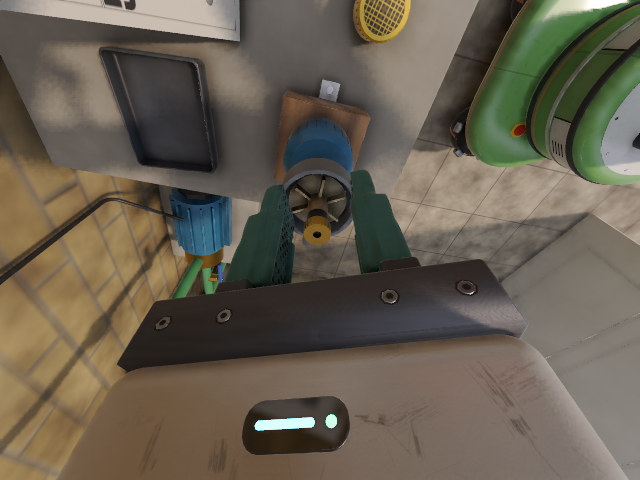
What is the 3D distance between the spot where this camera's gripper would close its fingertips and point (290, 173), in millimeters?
80

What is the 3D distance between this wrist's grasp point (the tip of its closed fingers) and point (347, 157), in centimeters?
15.3

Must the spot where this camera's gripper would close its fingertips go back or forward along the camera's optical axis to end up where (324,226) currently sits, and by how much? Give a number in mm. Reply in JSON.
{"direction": "forward", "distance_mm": 39}

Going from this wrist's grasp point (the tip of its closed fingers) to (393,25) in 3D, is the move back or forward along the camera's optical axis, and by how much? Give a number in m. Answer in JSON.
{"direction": "forward", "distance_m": 0.100}

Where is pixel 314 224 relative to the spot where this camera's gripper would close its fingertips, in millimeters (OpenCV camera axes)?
(-4, 13, 38)

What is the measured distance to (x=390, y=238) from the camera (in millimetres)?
91

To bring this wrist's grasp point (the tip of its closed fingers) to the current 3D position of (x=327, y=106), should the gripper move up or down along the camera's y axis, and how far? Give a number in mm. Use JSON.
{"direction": "up", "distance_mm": 137}

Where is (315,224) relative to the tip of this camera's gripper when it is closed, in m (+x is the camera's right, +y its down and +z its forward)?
(-0.004, 0.013, 0.038)

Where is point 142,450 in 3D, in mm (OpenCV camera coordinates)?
(-32, 38, 45)

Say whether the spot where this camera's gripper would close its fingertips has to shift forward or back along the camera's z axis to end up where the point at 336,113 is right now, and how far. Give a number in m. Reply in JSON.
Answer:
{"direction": "forward", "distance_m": 0.155}

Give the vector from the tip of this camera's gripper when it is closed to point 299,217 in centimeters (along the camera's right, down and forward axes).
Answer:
(-2.1, 0.3, 9.5)

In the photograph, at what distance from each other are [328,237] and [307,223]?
20 mm

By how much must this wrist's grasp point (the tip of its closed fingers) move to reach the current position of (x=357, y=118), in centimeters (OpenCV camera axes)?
(4.6, -12.6, 15.9)

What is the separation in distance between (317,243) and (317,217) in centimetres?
2.1

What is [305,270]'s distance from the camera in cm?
160.7

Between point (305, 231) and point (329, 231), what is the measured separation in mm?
19

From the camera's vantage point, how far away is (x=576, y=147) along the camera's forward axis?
62.9 cm

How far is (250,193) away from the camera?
42.2cm

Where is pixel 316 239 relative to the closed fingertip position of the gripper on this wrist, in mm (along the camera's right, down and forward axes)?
(-3, 25, 47)

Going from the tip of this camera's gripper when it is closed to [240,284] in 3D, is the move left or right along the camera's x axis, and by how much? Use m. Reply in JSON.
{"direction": "left", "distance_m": 0.028}
